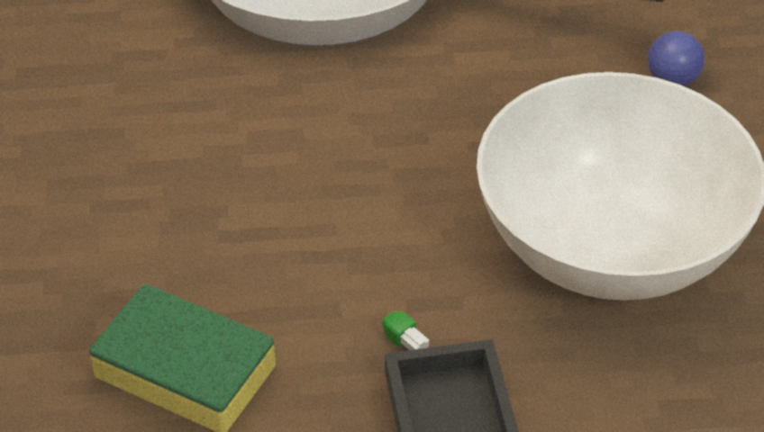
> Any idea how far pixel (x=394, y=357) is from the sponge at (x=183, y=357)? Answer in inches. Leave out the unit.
5.3
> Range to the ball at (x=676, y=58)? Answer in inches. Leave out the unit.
50.0
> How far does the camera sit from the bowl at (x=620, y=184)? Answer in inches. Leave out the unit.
47.9
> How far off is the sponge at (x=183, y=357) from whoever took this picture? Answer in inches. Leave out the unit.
42.6
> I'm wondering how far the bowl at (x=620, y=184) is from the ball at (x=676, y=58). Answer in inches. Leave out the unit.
4.7
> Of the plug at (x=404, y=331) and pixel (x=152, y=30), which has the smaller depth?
plug at (x=404, y=331)
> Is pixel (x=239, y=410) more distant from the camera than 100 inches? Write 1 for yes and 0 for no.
0
